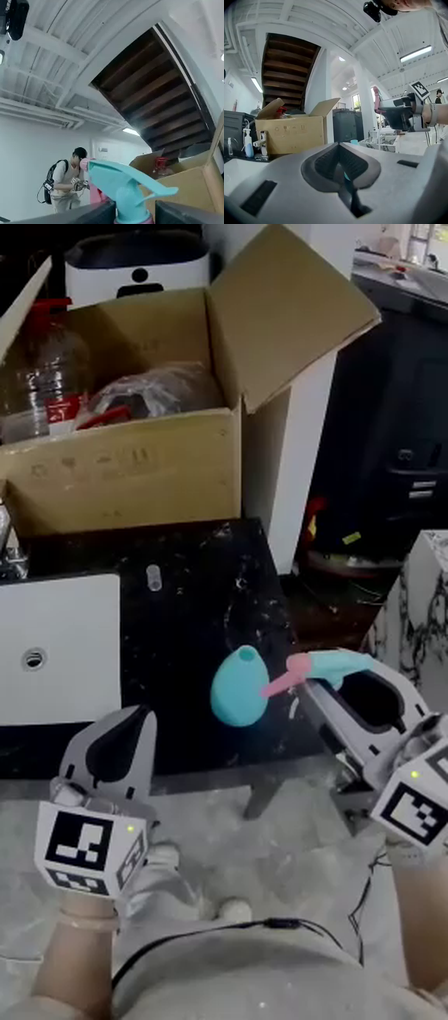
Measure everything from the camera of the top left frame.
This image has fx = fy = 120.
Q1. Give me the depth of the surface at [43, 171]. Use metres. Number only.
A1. 2.09

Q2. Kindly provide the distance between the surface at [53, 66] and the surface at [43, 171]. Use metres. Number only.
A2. 1.88

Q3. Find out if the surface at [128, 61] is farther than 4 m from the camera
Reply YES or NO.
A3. NO.

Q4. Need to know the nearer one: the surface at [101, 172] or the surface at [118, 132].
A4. surface at [101, 172]

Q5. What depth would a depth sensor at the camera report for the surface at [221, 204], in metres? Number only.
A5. 0.27

